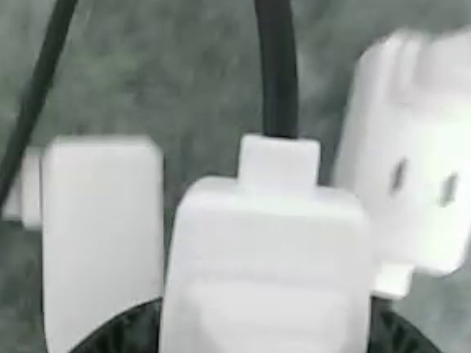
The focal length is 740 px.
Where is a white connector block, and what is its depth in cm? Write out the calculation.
Location: (269, 281)
Opposite edges: (163, 321), (366, 338)
Apparent span = √((366 - 163)² + (338 - 321)²) = 204 px
Physical span ≈ 3.2 cm
Distance = focal length × physical span / apparent span = 740 × 3.2 / 204 = 11.6 cm
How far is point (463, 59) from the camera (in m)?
0.142
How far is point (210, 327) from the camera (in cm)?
11.2
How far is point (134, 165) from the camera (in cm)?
13.7
